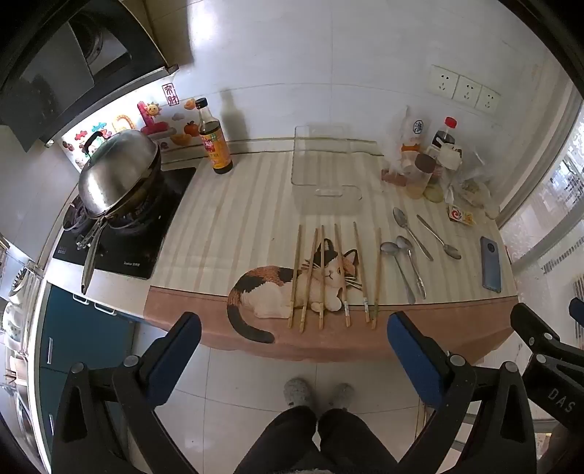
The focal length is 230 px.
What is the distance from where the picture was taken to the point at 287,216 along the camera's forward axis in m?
0.52

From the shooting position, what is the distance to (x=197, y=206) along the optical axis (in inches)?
22.03

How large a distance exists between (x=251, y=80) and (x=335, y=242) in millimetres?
467

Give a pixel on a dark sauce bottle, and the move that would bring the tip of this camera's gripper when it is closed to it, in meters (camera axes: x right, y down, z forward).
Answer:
(213, 140), offset (-0.204, -0.315, 0.385)

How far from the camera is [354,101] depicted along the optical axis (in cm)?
48.0

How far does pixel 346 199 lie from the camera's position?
461 mm

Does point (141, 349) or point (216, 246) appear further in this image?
point (141, 349)

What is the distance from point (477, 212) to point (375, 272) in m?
0.40

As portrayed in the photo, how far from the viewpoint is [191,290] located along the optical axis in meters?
0.44

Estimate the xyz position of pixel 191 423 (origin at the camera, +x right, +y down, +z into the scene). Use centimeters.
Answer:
(-54.4, 97.3, 84.8)

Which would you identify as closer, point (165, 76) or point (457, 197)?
point (165, 76)

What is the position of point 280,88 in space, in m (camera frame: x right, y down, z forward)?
(-0.027, -0.413, 0.471)

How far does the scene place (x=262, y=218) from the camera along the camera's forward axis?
521 millimetres

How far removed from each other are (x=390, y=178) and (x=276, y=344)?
19.81 inches

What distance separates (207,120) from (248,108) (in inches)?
4.93

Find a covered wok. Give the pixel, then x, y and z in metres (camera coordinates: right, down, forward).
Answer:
(116, 175), at (-0.421, -0.173, 0.397)

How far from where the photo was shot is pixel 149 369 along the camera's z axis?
0.06m

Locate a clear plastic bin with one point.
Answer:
[323, 164]

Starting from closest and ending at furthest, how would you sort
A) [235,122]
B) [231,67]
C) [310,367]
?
[231,67] < [235,122] < [310,367]

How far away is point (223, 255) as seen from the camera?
0.48m
